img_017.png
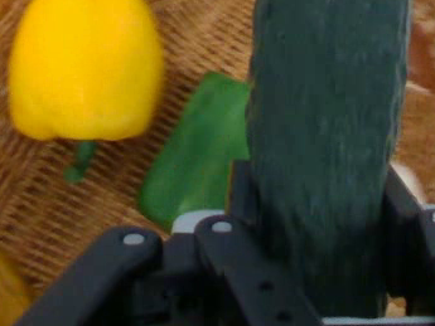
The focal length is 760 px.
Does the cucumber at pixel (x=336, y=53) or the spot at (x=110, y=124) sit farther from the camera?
spot at (x=110, y=124)
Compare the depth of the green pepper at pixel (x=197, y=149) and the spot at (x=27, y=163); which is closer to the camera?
green pepper at pixel (x=197, y=149)
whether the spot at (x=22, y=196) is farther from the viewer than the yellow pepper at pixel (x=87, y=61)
yes
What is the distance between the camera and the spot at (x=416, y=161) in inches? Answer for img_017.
15.8
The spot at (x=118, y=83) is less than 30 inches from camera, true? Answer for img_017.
yes
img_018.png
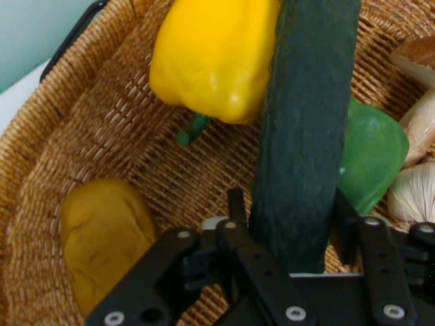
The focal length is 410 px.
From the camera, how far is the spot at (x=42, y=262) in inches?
9.3
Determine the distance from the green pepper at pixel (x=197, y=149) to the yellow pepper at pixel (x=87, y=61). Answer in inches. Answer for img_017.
2.5
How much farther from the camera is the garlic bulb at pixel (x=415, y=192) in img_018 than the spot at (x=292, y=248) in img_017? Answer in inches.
3.0
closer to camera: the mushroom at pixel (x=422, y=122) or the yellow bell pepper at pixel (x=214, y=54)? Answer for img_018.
yellow bell pepper
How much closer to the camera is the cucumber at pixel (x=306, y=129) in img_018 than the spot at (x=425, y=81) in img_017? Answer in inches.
8.0
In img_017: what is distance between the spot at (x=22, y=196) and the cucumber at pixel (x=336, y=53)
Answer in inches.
10.7
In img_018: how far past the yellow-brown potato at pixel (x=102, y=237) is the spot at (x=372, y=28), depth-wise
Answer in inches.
3.4
